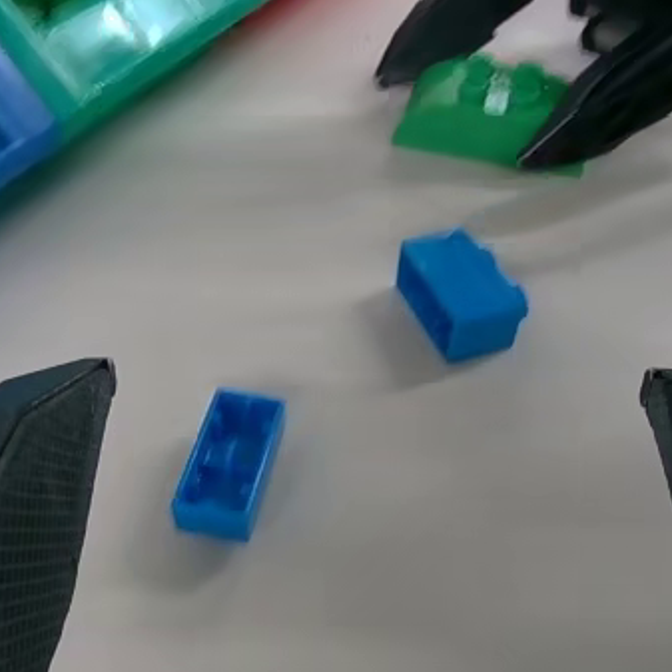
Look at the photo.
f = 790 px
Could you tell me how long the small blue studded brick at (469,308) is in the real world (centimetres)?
Estimated 3.6 centimetres.

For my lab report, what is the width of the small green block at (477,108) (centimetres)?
Best guess: 4.4 centimetres.

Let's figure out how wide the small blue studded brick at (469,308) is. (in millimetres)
Just about 24 millimetres.

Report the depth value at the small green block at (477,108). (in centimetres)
25.4 centimetres from the camera.

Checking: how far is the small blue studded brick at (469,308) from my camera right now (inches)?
Close to 7.6 inches.

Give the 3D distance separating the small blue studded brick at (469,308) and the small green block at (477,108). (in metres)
0.091 metres

